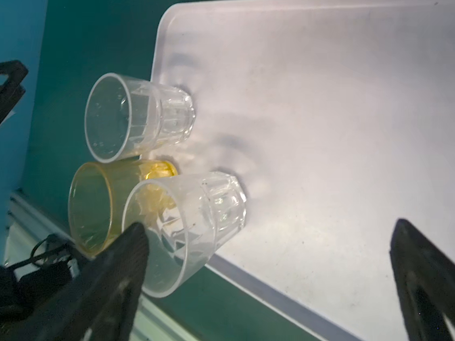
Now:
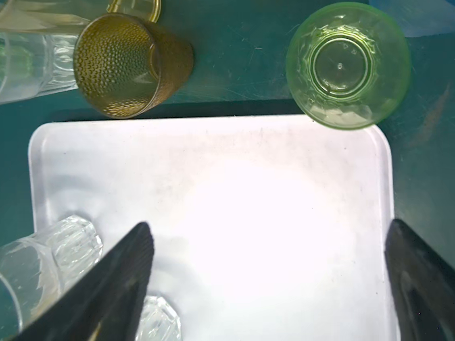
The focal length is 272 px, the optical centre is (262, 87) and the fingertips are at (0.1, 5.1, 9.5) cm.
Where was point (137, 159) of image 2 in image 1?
[240, 40]
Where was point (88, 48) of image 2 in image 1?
out of view
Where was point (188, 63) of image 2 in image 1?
out of view
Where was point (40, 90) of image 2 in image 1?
out of view
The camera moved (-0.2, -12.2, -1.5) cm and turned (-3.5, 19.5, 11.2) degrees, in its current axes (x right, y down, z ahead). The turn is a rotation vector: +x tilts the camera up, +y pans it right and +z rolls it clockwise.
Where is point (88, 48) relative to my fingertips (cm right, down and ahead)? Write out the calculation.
Match in image 1: out of view, so can't triangulate
Depth: about 21.0 cm
Right of the camera: about -13.4 cm
Down from the camera: about -2.8 cm
Offset = (right, down, depth) - fingertips = (-13.4, -2.8, 21.0) - (0.1, 5.1, 9.5) = (-13.5, -7.9, 11.5) cm
If I closed now, would that point be between the fingertips? no
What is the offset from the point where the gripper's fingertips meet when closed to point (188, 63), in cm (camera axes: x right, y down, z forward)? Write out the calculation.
Match in image 1: out of view, so can't triangulate
Depth: about 25.5 cm
Right of the camera: about -6.9 cm
Down from the camera: about -2.1 cm
Offset = (right, down, depth) - fingertips = (-6.9, -2.1, 25.5) - (0.1, 5.1, 9.5) = (-7.0, -7.2, 16.0) cm
If I closed now, would that point be between the fingertips? no
